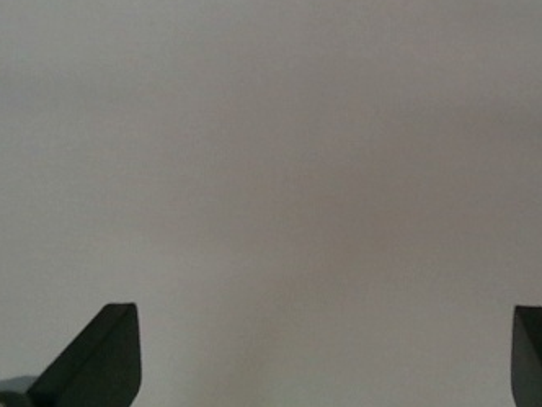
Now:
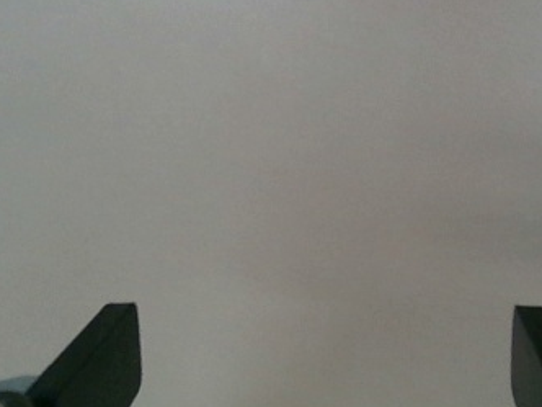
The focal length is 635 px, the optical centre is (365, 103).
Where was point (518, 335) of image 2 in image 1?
on the gripper
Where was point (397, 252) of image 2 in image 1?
[325, 198]
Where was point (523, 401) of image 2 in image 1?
on the gripper
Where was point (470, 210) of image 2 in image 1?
[400, 143]
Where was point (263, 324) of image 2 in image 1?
[194, 289]
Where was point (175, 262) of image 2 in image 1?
[87, 236]
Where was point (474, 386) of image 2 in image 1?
[429, 327]
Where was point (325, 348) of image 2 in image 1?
[264, 307]
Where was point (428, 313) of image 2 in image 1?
[369, 258]
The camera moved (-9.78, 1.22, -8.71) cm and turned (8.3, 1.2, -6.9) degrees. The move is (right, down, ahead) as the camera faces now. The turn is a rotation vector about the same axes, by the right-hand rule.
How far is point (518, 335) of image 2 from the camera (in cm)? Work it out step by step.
In image 1: it moves with the camera, so can't triangulate
Depth by eye ~ 14.7 cm
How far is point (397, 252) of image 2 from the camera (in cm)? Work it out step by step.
In image 1: (325, 198)
Lens distortion: small
Corrected for the turn = (325, 198) rotated by (-8.3, -1.2, 6.9) degrees = (293, 288)
Disparity in x = 293 - 397 = -104 px
Pixels from centre = 293 - 365 = -72 px
Depth = (focal length * move right - pixels from centre * move ahead) / disparity = (635 * (-9.78) - (-72) * (-8.71)) / (-104) = (-6210.3 - 627.12) / (-104) = -6837.42 / (-104) = 65.7 cm
